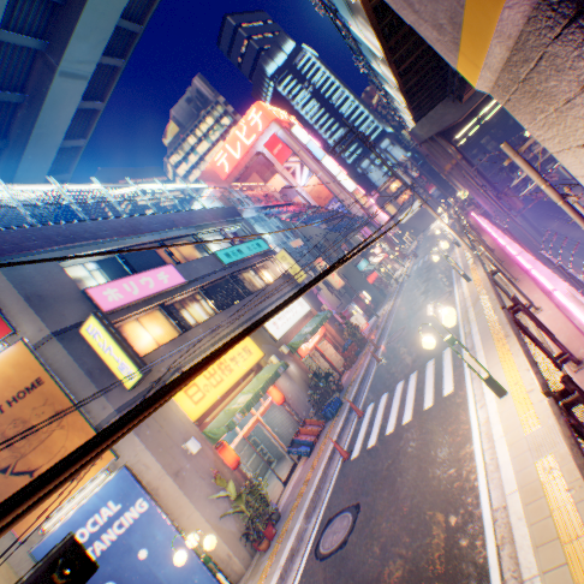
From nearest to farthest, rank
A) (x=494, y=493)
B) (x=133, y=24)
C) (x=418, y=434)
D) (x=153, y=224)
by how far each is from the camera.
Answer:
(x=494, y=493), (x=418, y=434), (x=153, y=224), (x=133, y=24)

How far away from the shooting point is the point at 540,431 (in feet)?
21.5

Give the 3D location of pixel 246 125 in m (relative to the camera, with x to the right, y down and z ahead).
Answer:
(-6.98, -26.29, 58.52)

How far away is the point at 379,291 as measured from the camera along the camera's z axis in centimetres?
3652

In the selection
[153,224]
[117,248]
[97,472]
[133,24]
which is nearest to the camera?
[97,472]

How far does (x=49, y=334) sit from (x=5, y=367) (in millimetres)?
1283

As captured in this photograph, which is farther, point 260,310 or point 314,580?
point 260,310

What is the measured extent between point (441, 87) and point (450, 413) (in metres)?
23.6

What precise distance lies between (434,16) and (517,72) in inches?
40.4

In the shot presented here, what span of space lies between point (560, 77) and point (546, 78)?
0.23m

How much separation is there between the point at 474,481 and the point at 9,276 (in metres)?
13.5

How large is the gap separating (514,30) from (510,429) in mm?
6888

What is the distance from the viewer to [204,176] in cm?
6357

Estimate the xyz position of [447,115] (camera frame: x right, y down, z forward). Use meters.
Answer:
(12.45, -14.12, 28.86)

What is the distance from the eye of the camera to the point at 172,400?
43.7 ft

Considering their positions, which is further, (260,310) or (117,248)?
(260,310)

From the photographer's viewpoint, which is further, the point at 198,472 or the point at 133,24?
the point at 133,24

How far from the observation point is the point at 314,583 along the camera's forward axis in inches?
348

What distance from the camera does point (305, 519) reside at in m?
11.4

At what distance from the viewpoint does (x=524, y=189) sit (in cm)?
3379

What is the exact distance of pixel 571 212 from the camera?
8.53 metres

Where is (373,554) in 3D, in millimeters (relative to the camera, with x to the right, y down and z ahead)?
(1620, 5094, 7986)

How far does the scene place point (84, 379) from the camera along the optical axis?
1189cm
